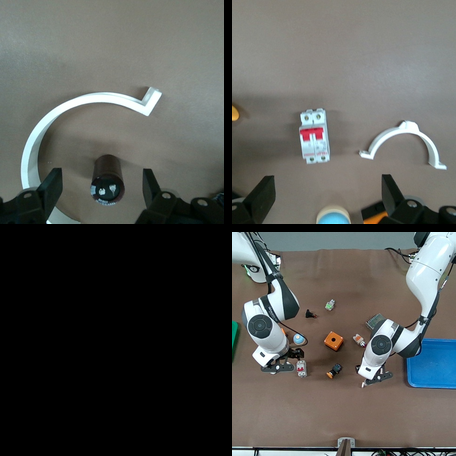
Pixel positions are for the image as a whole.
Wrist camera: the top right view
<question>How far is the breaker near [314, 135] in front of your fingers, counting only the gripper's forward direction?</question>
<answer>0.082 metres</answer>
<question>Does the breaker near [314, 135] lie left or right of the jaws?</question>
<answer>left</answer>
